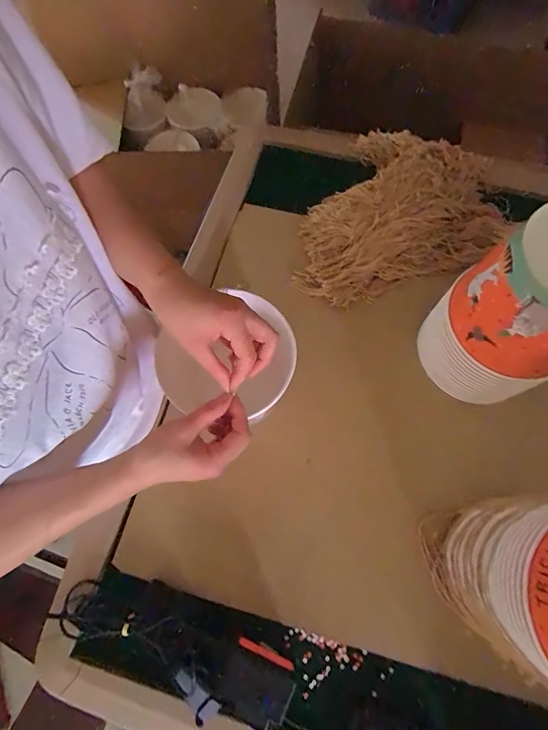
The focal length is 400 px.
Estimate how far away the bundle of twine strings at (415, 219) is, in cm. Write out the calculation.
Endpoints: (301, 226), (508, 226)
Actual size ~ 33.3 cm
Size in pixels = 508 - 301 = 207 px
Distance = focal length * actual size / size in pixels = 400 * 33.3 / 207 = 64.3 cm
